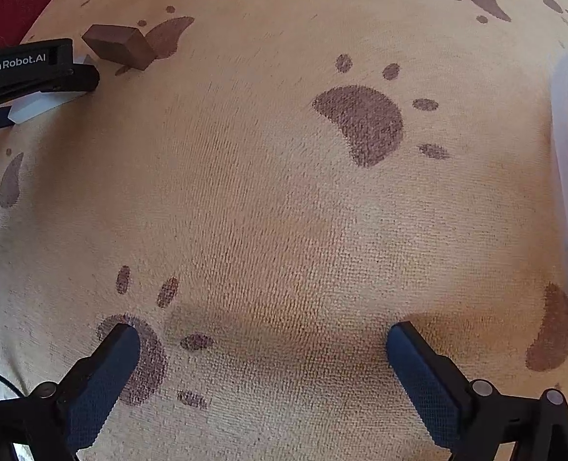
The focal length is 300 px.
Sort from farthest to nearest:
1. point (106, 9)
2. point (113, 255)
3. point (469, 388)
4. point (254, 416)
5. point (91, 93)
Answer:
point (106, 9) → point (91, 93) → point (113, 255) → point (254, 416) → point (469, 388)

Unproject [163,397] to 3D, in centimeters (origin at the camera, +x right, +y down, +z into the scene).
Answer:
(-5.3, 7.6, 11.3)

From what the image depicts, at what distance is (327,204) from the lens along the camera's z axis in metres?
0.124

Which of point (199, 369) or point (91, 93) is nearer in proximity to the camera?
point (199, 369)

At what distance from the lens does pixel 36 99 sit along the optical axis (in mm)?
150

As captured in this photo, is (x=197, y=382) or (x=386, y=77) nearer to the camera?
(x=197, y=382)

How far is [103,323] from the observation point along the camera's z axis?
12.3 centimetres

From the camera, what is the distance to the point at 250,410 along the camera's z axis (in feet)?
0.357

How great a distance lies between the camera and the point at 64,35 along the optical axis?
0.619 feet

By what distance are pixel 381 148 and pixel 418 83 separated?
0.157ft

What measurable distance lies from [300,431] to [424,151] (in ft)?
0.438

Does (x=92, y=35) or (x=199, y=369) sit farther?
(x=92, y=35)

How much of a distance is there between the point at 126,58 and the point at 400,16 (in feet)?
0.567

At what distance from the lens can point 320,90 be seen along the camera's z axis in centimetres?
13.5

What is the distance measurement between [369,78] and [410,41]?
44 millimetres

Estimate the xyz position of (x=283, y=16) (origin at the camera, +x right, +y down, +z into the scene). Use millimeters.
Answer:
(2, -131, 150)

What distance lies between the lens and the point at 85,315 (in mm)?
125

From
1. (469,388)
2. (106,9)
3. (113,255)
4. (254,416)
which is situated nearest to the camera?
(469,388)

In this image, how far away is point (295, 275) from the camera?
119mm

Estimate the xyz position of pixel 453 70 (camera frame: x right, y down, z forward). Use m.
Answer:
(0.096, -0.089, 0.131)

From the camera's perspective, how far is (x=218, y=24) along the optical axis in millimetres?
155

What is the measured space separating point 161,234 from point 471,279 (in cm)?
13.9

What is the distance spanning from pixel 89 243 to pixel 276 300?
10.1 cm
